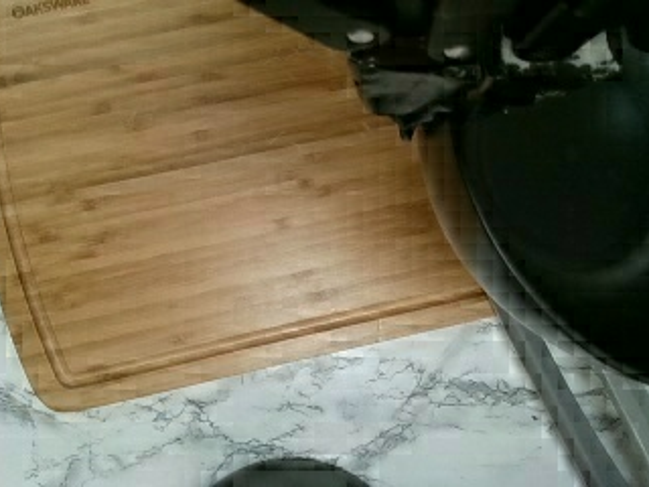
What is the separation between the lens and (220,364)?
0.393 m

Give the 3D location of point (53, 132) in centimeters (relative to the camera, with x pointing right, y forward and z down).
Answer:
(-17.1, 39.3, -7.0)

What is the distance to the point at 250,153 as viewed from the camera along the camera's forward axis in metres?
0.401

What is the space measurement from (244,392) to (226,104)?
0.189 metres

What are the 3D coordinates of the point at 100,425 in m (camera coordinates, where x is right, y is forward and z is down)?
(-0.146, 0.408, 0.118)

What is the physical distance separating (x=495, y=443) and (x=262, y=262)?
0.198 metres

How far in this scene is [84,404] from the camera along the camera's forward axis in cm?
39.0

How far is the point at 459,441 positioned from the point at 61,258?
0.932 ft

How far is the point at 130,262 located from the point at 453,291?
0.679 ft

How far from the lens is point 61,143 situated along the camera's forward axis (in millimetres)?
393

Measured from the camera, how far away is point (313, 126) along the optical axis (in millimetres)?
404

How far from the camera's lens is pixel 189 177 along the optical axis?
15.65 inches

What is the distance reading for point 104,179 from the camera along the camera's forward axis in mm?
394

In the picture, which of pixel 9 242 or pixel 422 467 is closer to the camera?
pixel 9 242

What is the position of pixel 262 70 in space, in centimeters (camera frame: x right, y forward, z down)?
(-4.0, 40.3, -11.2)

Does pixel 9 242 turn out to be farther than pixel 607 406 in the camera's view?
No

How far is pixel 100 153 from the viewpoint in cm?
39.4

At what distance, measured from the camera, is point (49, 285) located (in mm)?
390

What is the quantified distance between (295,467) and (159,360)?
4.47 inches

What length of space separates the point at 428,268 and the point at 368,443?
0.404ft
